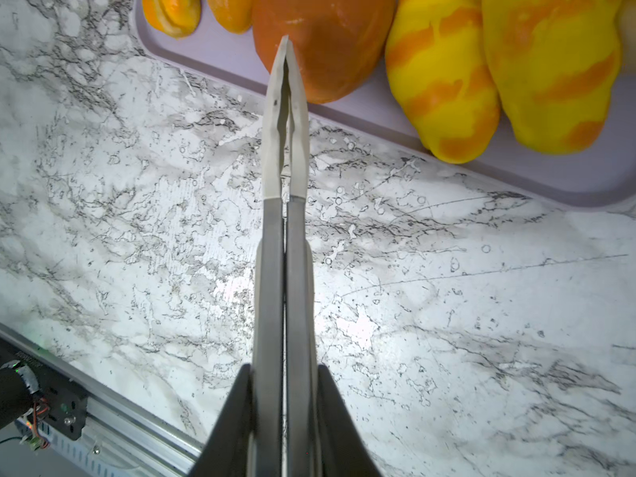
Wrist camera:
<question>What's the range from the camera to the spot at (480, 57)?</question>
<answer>154 millimetres</answer>
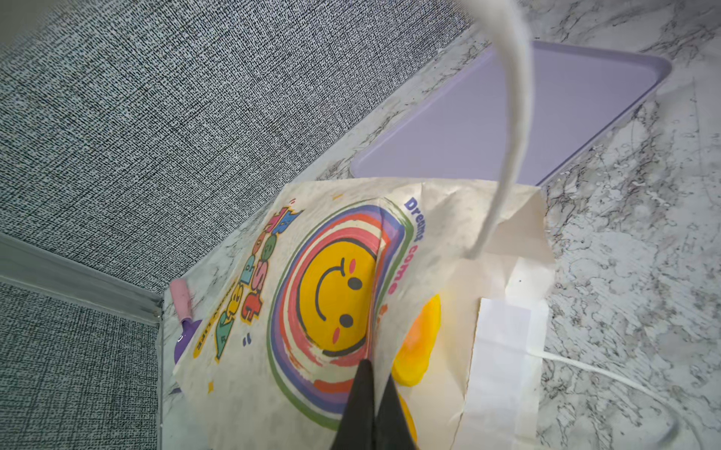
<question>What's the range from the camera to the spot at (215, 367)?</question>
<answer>149 millimetres</answer>
